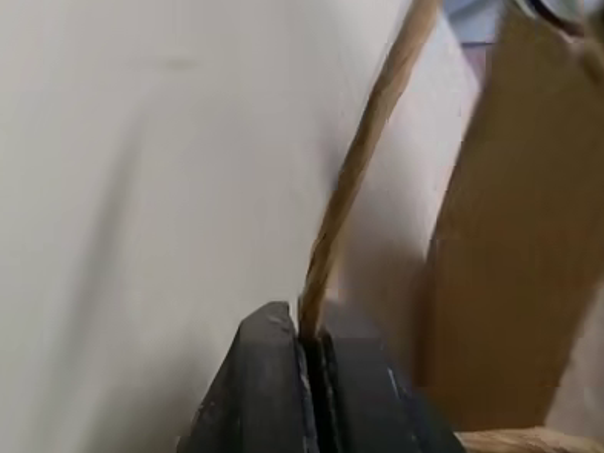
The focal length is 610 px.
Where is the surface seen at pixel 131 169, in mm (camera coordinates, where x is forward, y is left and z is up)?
(130, 37, 12)

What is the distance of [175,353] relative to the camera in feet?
0.389

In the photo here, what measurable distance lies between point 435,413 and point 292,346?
19 mm

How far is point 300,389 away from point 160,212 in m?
0.073

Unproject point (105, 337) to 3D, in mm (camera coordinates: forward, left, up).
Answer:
(105, 35, -20)

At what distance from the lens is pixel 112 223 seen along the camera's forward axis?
11.8cm

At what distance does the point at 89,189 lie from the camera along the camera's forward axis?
0.117 meters

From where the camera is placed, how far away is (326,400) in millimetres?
69

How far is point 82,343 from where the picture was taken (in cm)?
10.0

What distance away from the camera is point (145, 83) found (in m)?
0.147

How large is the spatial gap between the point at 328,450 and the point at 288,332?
0.067ft

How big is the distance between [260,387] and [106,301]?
5.0cm

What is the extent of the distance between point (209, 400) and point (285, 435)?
0.015m

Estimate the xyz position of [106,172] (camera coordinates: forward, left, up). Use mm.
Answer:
(123, 40, 11)

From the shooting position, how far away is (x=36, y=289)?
9.6 cm

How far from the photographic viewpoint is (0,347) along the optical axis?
0.087 m

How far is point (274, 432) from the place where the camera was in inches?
2.53

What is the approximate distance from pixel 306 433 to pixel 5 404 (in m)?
0.047
